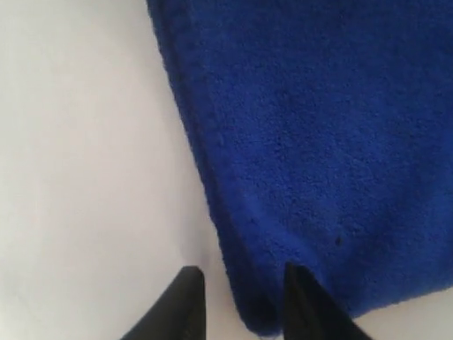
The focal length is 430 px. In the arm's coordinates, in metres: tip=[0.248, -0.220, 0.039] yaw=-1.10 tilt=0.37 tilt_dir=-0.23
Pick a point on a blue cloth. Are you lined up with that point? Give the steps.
Blue cloth: at (351, 117)
Spot straight below the gripper: (234, 286)
Offset right in the picture ≈ 0.037 m
Offset up in the picture ≈ 0.050 m
Picture right, in the arm's axes = (cos(yaw), sin(yaw)) = (cos(-1.10), sin(-1.10)) = (0.454, -0.891)
Picture up, in the arm's axes = (-sin(yaw), cos(yaw)) = (0.891, 0.454)
Move = offset right × picture right + offset up × picture up = 0.037 × (0.454, -0.891) + 0.050 × (0.891, 0.454) = (0.061, -0.010) m
New position = tip + move = (0.248, -0.220) + (0.061, -0.010) = (0.309, -0.230) m
Distance to move = √(0.061² + (-0.010)²) = 0.062 m
Lined up (within 0.02 m)? 0.062 ≥ 0.02, so no
